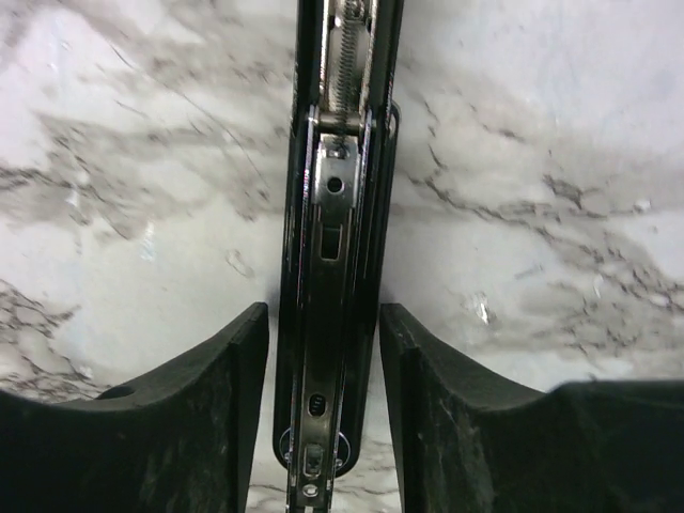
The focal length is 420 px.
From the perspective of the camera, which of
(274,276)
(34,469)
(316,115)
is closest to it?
(34,469)

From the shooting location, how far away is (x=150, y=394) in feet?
0.237

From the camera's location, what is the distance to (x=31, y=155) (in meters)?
0.141

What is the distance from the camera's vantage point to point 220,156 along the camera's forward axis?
13.6 centimetres

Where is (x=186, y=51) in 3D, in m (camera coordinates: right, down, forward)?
(-0.047, -0.062, 0.125)

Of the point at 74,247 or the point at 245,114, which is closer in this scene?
the point at 245,114

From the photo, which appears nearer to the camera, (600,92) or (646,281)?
(600,92)

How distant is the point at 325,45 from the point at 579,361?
13.9cm

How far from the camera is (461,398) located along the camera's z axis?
66 millimetres

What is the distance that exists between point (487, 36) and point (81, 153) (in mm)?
133

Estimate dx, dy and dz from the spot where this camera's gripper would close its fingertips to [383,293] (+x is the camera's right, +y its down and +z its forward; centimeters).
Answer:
(2.1, -0.6, 0.0)

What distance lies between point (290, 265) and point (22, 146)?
0.102 meters

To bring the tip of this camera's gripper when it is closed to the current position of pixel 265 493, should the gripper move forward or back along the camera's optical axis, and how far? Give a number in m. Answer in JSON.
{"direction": "forward", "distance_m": 0.045}

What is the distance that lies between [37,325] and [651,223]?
22.8cm

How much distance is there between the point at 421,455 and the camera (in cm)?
8.2

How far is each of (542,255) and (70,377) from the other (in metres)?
0.193

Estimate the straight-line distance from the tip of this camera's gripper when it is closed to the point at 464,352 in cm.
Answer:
5.5

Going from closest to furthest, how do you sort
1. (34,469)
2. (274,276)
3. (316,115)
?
(34,469)
(316,115)
(274,276)

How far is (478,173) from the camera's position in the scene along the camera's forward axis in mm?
131

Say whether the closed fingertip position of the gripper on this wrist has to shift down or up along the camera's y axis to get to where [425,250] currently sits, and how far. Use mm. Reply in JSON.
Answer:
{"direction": "up", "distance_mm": 21}

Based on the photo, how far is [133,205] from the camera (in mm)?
145

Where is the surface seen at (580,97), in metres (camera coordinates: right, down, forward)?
(0.069, -0.047, 0.121)

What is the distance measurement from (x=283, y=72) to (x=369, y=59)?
0.034 meters

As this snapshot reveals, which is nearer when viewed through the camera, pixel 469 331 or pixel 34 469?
pixel 34 469

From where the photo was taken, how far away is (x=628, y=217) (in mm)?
133

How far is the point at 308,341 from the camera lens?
0.419 ft

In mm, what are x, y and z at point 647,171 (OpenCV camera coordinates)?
(93, -27, 127)
